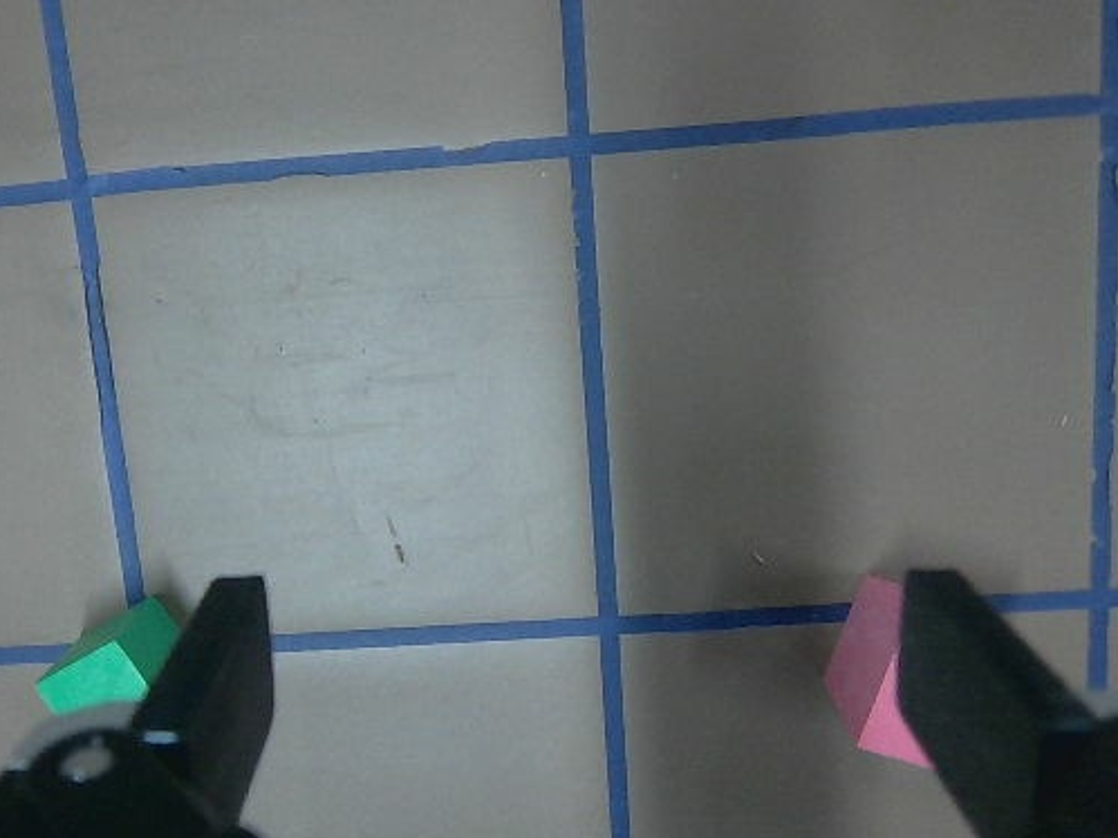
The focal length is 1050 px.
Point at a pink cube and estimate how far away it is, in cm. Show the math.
Position in the image: (870, 668)
Opposite edges: (858, 590), (883, 754)
Size in pixels = sqrt((883 - 858)**2 + (754 - 590)**2) = 166 px
Physical size ~ 7.6 cm
Depth = focal length * physical size / size in pixels = 1050 * 7.6 / 166 = 48.1 cm
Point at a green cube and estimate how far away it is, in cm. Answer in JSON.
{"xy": [113, 659], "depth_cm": 50.1}
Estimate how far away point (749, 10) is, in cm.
47.2
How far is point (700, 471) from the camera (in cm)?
51.3
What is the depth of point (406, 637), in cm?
53.6
